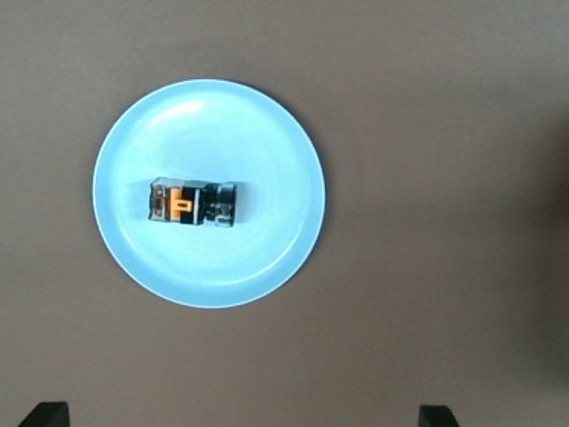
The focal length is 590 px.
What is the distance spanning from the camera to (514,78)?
0.468 metres

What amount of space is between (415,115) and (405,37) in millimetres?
61

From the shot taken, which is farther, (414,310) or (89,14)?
(414,310)

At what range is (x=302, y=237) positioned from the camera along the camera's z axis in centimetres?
48.4

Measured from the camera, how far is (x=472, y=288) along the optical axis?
19.90 inches

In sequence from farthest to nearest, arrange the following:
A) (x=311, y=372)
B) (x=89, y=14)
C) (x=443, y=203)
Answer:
(x=311, y=372) > (x=443, y=203) > (x=89, y=14)

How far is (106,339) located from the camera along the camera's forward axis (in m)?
0.516

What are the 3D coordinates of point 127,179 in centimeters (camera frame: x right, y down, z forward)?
(-12.7, -2.8, 47.6)

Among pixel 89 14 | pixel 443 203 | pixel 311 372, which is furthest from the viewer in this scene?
pixel 311 372

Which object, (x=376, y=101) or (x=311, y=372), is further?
(x=311, y=372)

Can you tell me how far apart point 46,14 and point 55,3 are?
11 millimetres

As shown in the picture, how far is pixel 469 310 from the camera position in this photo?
20.06 inches

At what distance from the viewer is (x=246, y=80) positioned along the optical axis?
1.539 feet

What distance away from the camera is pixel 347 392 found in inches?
20.72

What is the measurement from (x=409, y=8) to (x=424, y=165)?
0.124 m

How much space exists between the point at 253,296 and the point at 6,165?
23.0cm

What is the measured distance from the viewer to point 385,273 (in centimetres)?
50.3

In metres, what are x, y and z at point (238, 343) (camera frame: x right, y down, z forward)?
(-0.040, 0.114, 0.517)

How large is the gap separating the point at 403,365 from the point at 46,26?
1.341 ft

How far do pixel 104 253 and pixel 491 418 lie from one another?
0.373 metres

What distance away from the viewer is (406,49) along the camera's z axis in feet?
1.521

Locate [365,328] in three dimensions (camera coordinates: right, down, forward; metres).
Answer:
(0.070, 0.100, 0.513)

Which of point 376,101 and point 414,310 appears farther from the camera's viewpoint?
point 414,310
